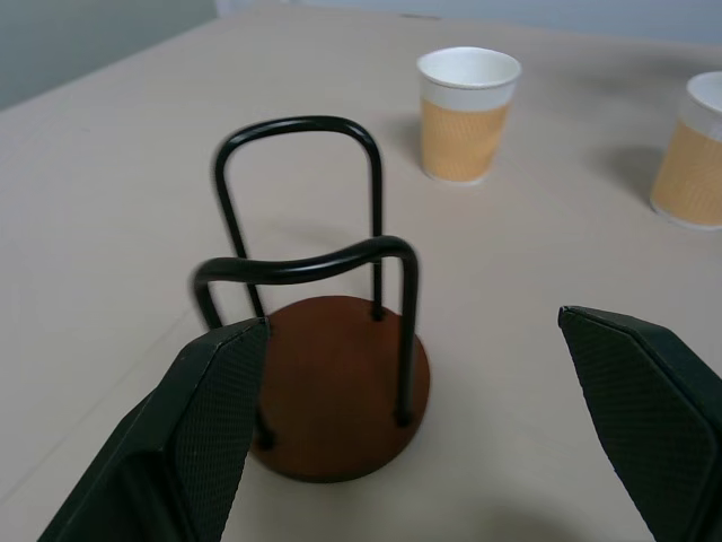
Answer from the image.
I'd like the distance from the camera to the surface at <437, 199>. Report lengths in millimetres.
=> 344 millimetres.
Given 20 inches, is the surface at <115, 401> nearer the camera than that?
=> Yes.
